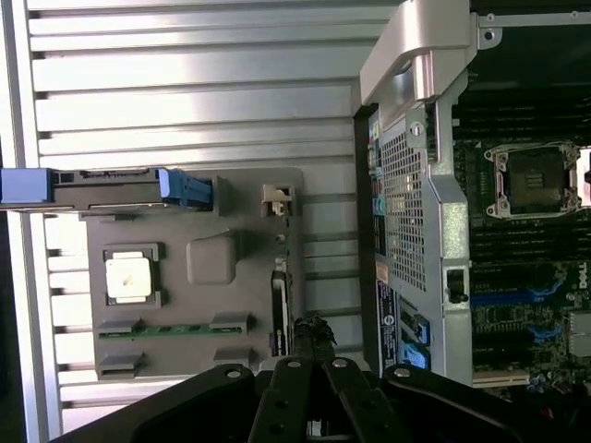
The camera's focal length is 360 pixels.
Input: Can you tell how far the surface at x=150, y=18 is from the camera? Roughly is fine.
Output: 36 centimeters, roughly.
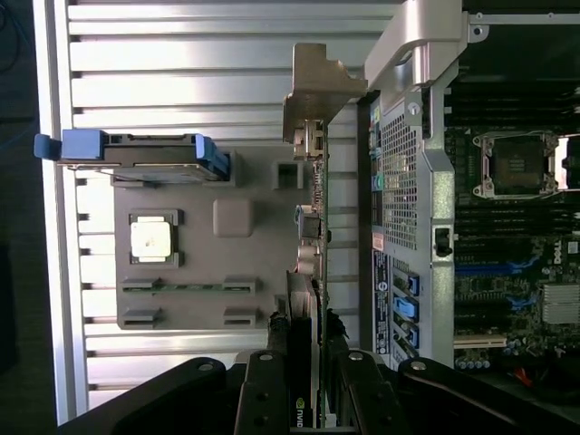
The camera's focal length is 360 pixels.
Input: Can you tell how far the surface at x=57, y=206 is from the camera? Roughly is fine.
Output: 40 centimeters, roughly.
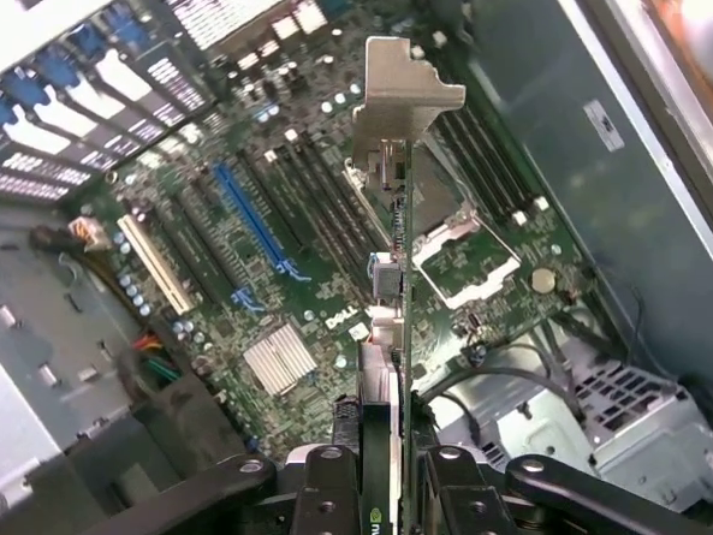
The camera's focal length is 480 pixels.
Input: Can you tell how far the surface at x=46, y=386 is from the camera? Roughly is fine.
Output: 25 centimeters, roughly.
